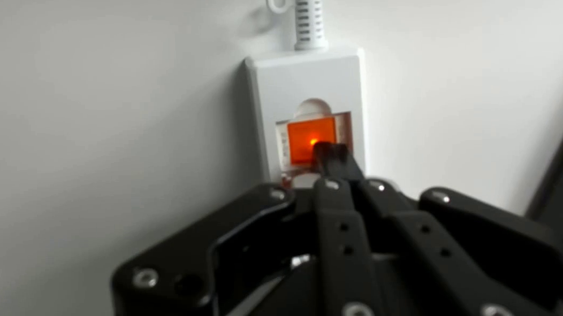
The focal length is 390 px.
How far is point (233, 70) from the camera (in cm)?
19.9
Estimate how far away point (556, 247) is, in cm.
9.7
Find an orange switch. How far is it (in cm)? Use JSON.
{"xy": [308, 132], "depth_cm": 17.8}
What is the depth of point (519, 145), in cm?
22.8
